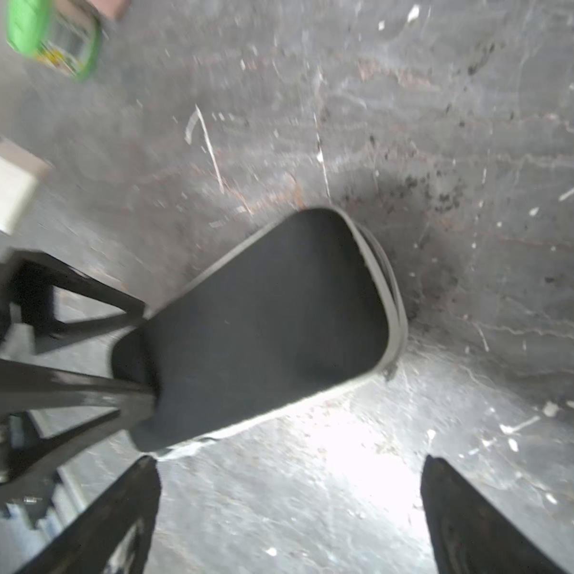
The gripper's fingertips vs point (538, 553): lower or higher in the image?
higher
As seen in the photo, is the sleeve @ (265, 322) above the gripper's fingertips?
yes
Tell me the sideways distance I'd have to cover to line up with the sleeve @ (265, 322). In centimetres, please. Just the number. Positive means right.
-1.4
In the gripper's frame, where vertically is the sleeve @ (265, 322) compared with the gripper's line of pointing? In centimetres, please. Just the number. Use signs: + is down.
-1.3
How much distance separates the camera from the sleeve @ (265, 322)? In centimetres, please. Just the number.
14.0
